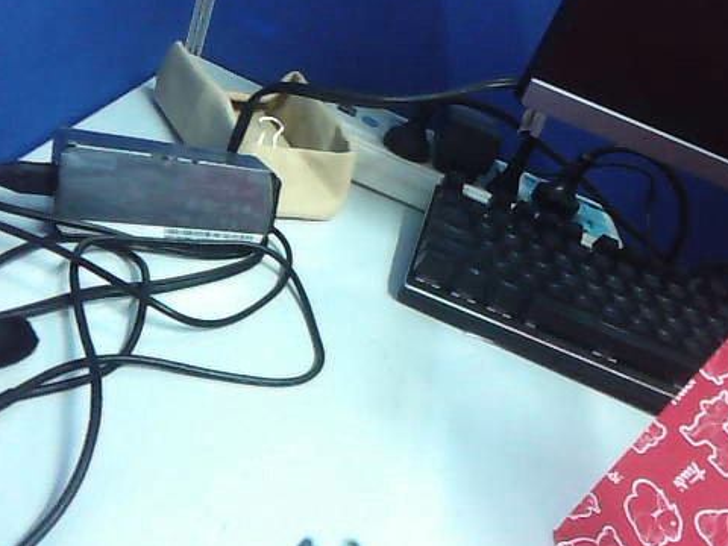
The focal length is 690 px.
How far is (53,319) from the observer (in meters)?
0.312

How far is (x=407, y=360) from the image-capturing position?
0.380 meters

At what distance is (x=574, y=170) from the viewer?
21.12 inches

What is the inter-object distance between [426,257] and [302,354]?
4.37 inches

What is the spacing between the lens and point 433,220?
17.96 inches

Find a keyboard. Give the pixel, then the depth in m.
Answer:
(566,291), 0.439 m

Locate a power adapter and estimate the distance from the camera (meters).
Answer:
(164, 187), 0.365 meters

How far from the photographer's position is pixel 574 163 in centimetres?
53.7

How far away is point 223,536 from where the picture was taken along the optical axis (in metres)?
0.258

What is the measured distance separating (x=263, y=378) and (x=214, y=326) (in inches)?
1.55

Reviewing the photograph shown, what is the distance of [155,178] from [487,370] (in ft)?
0.696

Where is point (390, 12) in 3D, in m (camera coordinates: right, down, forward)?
(0.023, -0.221, 0.586)

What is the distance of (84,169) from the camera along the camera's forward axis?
0.344 m

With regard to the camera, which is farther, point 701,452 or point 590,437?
point 590,437

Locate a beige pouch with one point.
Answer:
[279, 138]

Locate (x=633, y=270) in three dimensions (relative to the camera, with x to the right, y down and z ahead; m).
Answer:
(0.195, -0.002, 0.492)

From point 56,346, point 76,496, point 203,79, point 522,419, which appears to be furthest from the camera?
point 203,79

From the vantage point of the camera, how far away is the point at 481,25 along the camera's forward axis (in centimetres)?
58.0

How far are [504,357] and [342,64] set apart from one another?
32.6 cm
